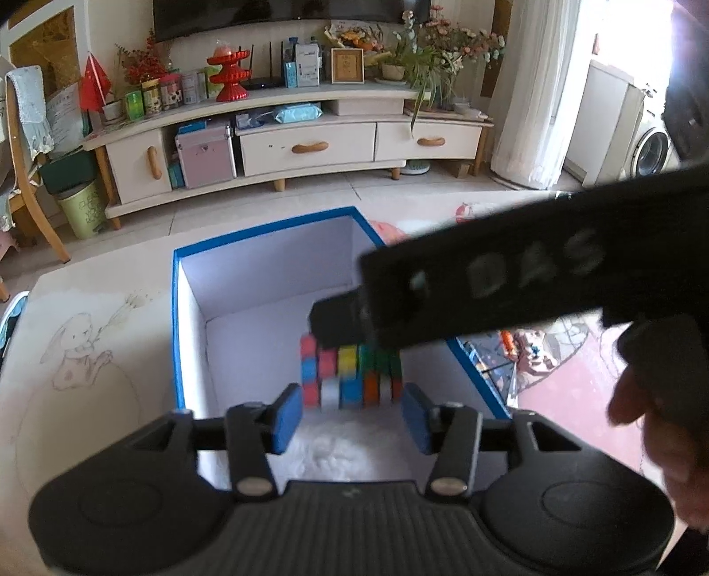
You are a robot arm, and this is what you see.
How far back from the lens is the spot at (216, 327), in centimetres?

30.0 cm

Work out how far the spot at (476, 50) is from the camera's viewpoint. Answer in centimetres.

112.7 cm

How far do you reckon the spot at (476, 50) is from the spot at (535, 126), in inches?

18.2 in

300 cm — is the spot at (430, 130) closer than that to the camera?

yes

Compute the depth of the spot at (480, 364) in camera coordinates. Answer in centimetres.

22.3 cm

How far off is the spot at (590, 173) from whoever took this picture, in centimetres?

161.6 cm

